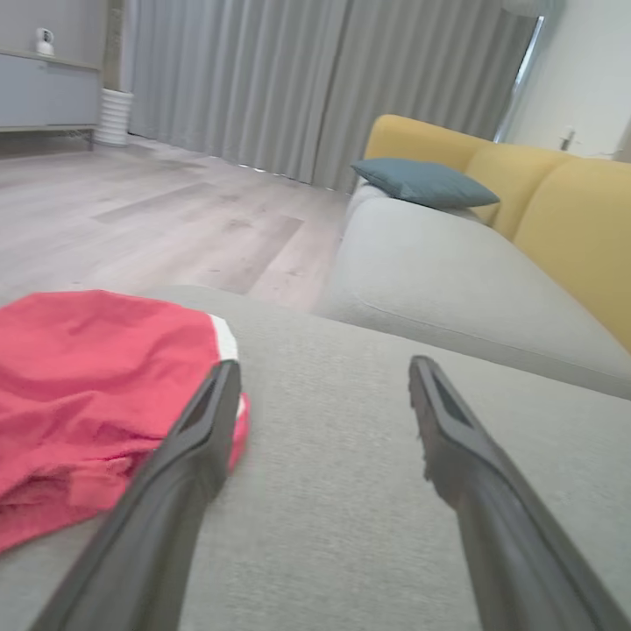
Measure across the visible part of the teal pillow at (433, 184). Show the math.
True size ≈ 63.9 cm
Edges: (354, 164), (498, 202)
Size in pixels = sqrt((498 - 354)^2 + (202 - 164)^2) = 149 px
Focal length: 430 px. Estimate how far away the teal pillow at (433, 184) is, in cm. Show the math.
Depth = focal length * true size / size in pixels = 430 * 63.9 / 149 = 184.4 cm
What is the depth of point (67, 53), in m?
2.703
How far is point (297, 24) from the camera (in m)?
3.247
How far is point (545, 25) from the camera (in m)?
2.943
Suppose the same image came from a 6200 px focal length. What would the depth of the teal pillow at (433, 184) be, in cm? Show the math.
Depth = focal length * true size / size in pixels = 6200 * 63.9 / 149 = 2658.9 cm
